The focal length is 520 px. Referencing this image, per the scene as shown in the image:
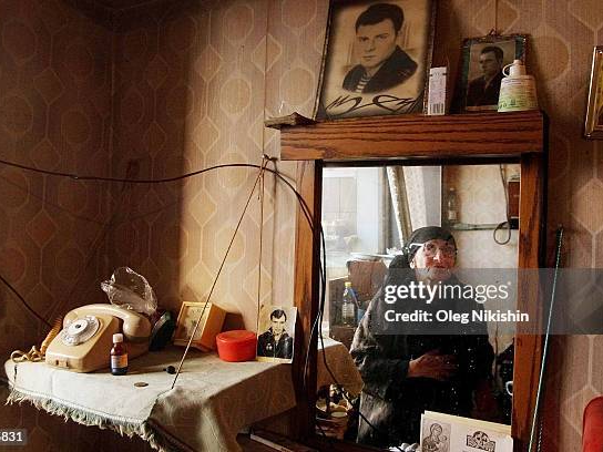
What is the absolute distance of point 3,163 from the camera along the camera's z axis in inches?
63.3

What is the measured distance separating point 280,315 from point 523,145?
0.78 metres

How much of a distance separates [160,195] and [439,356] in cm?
106

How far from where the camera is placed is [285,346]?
1.46m

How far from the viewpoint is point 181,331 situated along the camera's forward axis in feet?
5.43

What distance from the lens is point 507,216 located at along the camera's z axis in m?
1.24

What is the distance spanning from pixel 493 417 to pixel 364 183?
66 cm

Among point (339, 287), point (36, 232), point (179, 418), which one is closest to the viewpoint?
point (179, 418)

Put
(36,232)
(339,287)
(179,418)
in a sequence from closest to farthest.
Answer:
(179,418) < (339,287) < (36,232)

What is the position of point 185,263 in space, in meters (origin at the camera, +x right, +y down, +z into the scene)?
(-0.39, 0.12, 1.76)

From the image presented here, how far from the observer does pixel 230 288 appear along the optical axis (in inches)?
65.6

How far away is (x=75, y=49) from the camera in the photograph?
180 cm

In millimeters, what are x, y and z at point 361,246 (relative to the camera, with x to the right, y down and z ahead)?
(161, 55, 1392)

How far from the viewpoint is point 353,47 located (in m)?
1.46

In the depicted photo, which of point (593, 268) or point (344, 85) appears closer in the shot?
point (593, 268)

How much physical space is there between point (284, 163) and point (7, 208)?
86cm

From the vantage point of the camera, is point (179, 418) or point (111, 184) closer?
point (179, 418)

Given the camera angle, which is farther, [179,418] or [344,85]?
[344,85]

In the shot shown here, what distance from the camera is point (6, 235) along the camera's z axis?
1620 mm

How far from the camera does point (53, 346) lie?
1.43 metres

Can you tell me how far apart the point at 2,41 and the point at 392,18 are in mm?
1162

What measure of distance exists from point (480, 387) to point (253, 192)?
0.85 m

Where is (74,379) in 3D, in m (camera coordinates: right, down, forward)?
(-0.56, 0.38, 1.31)
